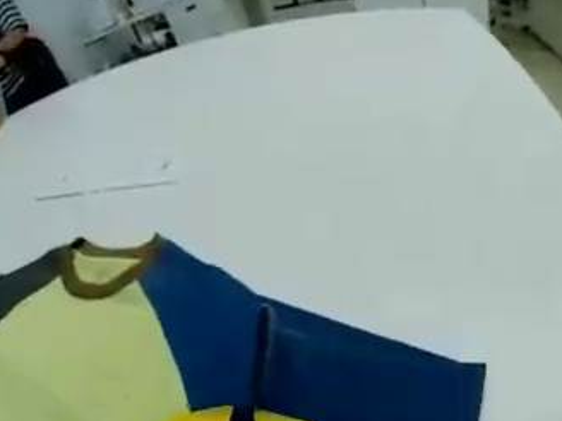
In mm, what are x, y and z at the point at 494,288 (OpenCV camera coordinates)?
(149, 50, 215)

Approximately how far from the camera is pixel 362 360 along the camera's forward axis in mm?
181

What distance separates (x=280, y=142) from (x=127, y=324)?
25.0cm

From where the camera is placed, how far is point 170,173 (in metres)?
0.414

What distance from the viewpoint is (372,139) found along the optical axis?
0.366 meters

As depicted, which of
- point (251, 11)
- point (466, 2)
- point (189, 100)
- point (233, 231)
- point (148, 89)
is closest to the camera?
point (233, 231)

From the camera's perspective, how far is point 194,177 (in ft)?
1.293

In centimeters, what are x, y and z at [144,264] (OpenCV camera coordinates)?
(-12.0, 4.7, 30.1)

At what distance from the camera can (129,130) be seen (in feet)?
1.803

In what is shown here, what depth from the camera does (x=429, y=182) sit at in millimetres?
303

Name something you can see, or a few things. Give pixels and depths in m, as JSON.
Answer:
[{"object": "brown collar", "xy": [108, 269], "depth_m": 0.311}, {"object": "blue sleeve", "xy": [370, 391], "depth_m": 0.165}]

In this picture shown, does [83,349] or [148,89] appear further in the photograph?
[148,89]

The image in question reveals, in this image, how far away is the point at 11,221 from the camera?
457 millimetres

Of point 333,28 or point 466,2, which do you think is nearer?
point 333,28

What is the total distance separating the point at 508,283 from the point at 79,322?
0.341m

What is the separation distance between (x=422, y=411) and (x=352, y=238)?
5.90 inches

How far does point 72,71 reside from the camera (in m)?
2.323

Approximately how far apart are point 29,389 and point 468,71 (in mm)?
623
